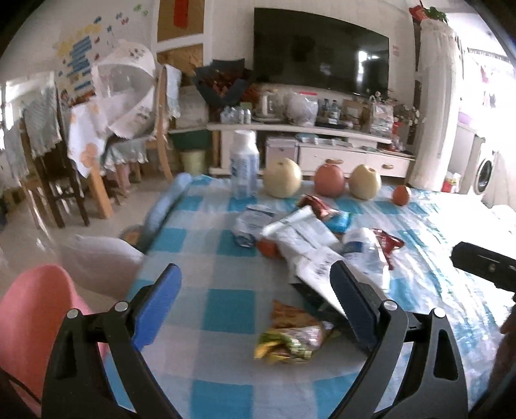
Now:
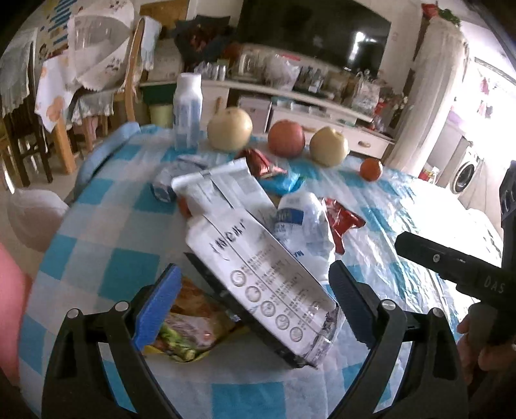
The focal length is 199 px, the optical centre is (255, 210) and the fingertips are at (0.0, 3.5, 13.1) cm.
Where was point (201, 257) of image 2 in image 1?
[309, 284]
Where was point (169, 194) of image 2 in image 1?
[250, 240]
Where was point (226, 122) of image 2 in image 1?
[280, 173]
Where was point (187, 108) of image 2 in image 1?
[246, 162]
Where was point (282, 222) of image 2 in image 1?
[348, 252]
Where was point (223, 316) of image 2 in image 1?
[322, 326]
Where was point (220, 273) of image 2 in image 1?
[323, 293]
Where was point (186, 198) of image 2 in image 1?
[279, 243]
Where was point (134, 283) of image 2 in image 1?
[236, 315]
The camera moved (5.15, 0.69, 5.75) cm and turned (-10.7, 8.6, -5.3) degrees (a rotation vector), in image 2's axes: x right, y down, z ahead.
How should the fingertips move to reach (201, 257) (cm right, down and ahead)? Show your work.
Same point in image 1: (309, 284)
Lens distortion: too large to triangulate
Estimated depth: about 11.8 cm
Right of the camera: about -3.4 cm
Down from the camera: about 3.0 cm
Offset = (right, down, depth) - fingertips = (-3.4, 3.0, 11.8) - (0.0, 3.5, 13.1) = (-3.4, -0.5, -1.3) cm
If I closed now, would that point be between the fingertips? maybe
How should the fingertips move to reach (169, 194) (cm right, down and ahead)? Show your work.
Same point in image 1: (250, 240)
Lens distortion: too large to triangulate
Estimated depth: about 21.7 cm
Right of the camera: about -10.0 cm
Down from the camera: about -1.8 cm
Offset = (right, down, depth) - fingertips = (-10.0, -1.8, 21.7) - (0.0, 3.5, 13.1) = (-10.0, -5.3, 8.6) cm
If I closed now, would that point be between the fingertips? no
